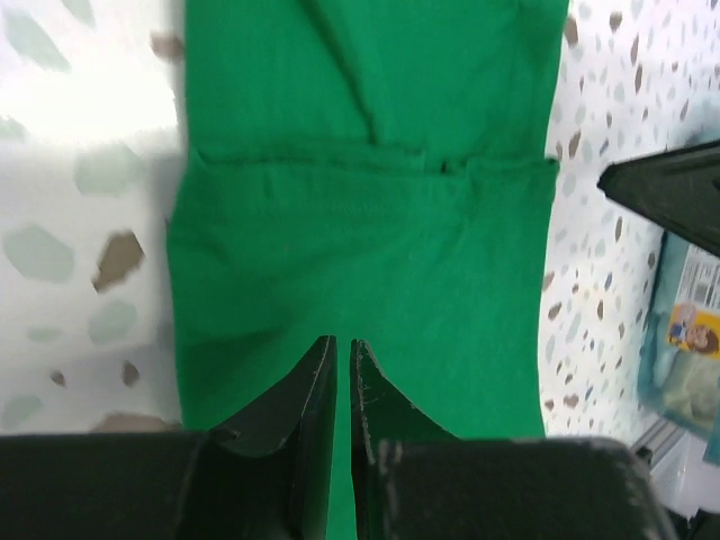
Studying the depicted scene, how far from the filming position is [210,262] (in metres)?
0.148

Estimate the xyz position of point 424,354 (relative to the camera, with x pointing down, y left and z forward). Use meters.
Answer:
(0.042, -0.029, 0.225)

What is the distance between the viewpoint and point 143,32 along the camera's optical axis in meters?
0.130

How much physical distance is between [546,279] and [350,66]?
0.693 ft

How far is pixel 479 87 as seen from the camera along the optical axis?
21.7cm

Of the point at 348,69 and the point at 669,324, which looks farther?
the point at 669,324

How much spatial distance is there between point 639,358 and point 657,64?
290 millimetres

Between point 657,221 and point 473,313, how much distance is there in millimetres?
101

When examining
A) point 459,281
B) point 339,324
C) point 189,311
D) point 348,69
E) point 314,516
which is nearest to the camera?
point 314,516

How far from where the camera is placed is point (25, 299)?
0.124 m

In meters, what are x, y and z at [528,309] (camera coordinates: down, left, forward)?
(0.023, -0.102, 0.277)

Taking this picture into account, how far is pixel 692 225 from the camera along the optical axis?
16.6 cm

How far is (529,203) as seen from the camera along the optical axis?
263 mm

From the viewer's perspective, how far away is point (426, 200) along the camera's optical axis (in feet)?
0.669

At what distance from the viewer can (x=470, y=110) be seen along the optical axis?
0.216 m

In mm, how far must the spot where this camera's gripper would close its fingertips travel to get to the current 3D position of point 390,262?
64

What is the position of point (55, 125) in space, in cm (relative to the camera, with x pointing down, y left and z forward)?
(-4.1, 8.7, 12.1)

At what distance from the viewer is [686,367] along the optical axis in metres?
0.464

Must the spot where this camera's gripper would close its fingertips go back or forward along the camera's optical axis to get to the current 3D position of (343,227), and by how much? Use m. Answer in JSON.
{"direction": "forward", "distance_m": 0.031}

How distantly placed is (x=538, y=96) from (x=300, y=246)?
170mm

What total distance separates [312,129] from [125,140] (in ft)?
0.212

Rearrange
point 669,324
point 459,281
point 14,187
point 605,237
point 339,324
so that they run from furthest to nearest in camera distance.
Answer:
point 669,324 → point 605,237 → point 459,281 → point 339,324 → point 14,187

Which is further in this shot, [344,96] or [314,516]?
[344,96]

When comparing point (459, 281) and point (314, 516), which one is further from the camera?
point (459, 281)

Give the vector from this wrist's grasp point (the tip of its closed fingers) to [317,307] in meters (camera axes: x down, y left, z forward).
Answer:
(-0.010, 0.012, 0.032)

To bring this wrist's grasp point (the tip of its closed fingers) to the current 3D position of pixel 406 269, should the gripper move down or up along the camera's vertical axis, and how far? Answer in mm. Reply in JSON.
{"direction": "up", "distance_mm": 26}

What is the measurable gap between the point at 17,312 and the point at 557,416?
37.0cm
